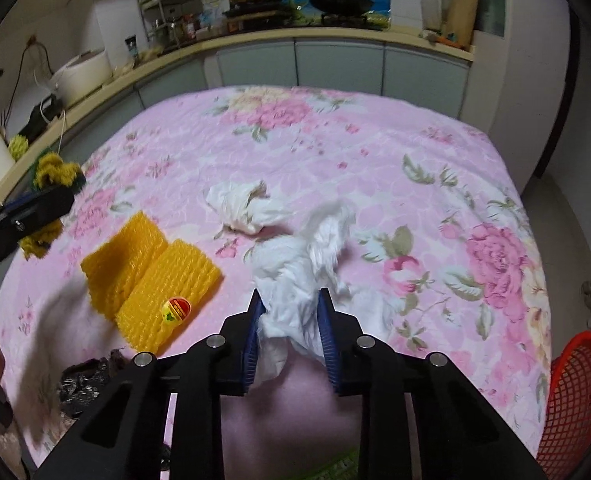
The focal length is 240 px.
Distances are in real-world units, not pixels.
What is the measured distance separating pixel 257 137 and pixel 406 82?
894 mm

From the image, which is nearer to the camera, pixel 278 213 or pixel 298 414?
pixel 298 414

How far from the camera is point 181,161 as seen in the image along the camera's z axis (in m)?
0.247

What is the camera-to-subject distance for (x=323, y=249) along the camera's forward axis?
12.6cm

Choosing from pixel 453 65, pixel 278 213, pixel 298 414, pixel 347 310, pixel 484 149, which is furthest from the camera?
pixel 453 65

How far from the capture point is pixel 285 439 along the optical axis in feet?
0.303

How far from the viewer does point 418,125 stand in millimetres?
261

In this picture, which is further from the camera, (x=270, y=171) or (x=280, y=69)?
(x=280, y=69)

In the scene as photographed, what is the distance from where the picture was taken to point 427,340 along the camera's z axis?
11.6cm

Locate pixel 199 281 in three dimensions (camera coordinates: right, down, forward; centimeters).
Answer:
(-5.7, 2.5, 13.5)

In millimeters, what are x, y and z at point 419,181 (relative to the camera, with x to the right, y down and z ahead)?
(113, -53, 194)

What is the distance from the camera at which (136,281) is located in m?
0.138

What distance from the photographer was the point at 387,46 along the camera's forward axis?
66.5 cm

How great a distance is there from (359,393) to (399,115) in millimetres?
329

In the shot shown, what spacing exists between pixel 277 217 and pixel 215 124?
0.223 metres

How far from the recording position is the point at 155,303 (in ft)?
0.409

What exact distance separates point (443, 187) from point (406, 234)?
75 mm

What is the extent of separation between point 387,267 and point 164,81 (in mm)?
976

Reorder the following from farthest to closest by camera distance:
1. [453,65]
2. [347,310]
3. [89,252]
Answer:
[453,65] > [89,252] > [347,310]

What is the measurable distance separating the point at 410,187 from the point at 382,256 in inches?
3.18

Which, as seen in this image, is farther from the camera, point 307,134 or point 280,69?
point 280,69

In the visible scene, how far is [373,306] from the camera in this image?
0.429ft

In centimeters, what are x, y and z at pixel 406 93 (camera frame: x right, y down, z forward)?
(47.6, -62.0, 80.7)
